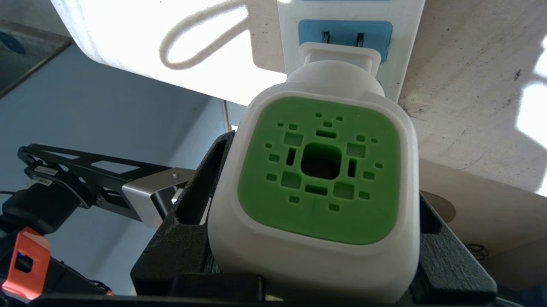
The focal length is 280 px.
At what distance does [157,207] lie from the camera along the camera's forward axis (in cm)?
44.3

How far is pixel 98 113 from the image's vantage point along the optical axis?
113.7 cm

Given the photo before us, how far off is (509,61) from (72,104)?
1.408 metres

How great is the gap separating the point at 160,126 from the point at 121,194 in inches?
28.63

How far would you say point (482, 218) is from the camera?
1.531 m

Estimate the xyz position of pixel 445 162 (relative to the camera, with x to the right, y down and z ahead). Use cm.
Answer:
(11.7, 0.5, 18.8)

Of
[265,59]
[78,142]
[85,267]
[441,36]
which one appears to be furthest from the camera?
[78,142]

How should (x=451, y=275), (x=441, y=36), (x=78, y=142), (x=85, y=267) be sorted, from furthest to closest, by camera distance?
(x=78, y=142) > (x=85, y=267) > (x=441, y=36) > (x=451, y=275)

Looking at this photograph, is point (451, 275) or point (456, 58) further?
point (456, 58)

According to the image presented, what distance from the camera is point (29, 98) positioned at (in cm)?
114.4

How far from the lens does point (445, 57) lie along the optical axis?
0.130m

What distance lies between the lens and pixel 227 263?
2.79 inches

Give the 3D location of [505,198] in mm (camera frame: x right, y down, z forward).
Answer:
(1153, 219, 1369)

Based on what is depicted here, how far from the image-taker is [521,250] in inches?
61.65

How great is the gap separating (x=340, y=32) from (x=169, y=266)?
10.2 centimetres

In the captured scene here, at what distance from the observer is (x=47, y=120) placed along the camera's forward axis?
110.2 cm

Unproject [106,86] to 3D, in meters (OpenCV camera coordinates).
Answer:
(-0.743, -0.303, 1.211)

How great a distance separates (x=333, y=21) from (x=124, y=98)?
1.283 m

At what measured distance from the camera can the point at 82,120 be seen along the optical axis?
1.117 m

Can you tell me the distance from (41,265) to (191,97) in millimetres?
876

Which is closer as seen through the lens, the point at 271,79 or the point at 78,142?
the point at 271,79

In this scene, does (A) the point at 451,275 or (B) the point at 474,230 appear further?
(B) the point at 474,230

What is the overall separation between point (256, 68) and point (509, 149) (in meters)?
0.161
